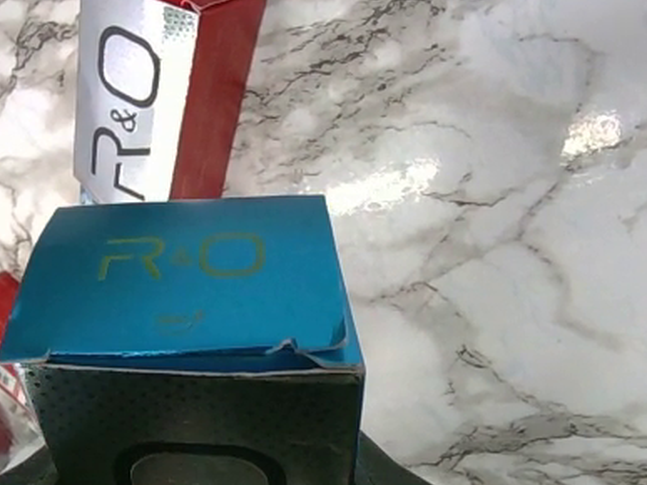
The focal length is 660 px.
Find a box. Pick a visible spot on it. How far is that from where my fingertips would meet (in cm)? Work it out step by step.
Where the fingertips would meet: pixel (216, 426), depth: about 14.9 cm
Box: pixel (169, 25), depth: about 20.4 cm
Ahead = object depth - fingertip depth = 20.4 - 14.9 = 5.5 cm
Right of the fingertips: about -1.7 cm
Down from the fingertips: about -11.8 cm
Distance = sqrt(ahead^2 + right^2 + down^2) = sqrt(5.5^2 + (-1.7)^2 + (-11.8)^2) = 13.1 cm
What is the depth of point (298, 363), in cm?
8.2
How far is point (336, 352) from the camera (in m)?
0.082
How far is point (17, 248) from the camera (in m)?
0.386
